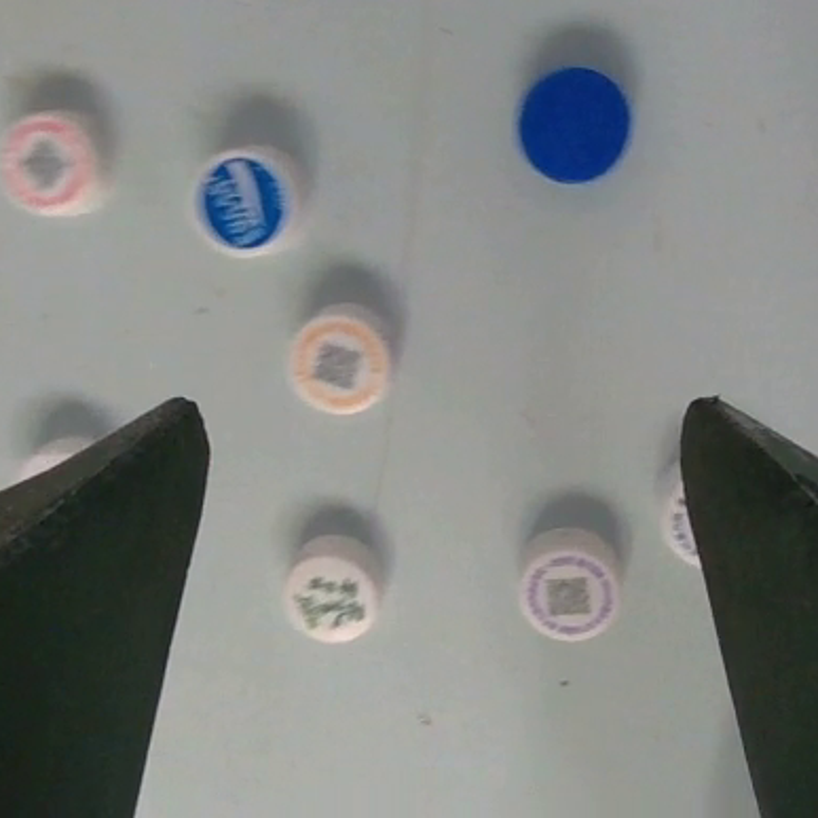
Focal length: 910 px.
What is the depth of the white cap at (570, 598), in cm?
26.0
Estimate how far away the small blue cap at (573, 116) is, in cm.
23.1
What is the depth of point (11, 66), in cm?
25.9
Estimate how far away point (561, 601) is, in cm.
25.5
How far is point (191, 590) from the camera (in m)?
0.283
